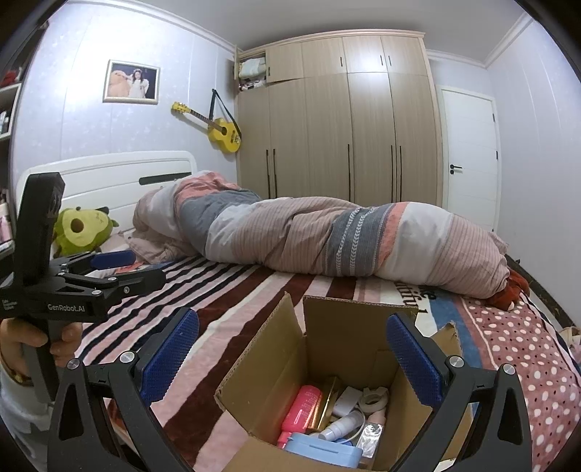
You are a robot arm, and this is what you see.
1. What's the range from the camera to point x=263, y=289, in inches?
25.8
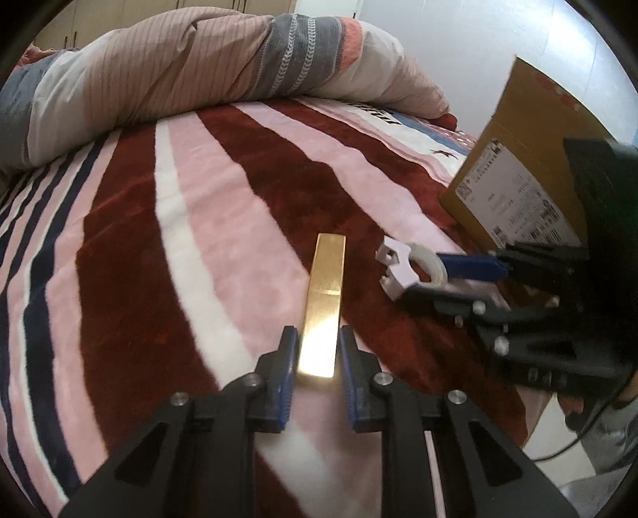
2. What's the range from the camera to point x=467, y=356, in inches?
5.0
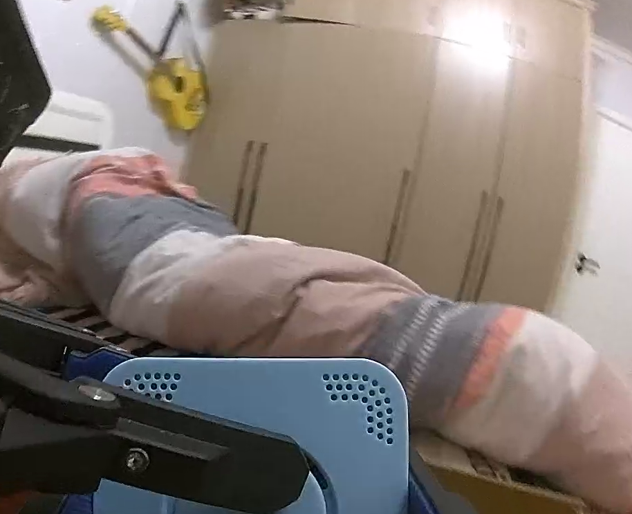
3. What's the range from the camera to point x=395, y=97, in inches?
82.7
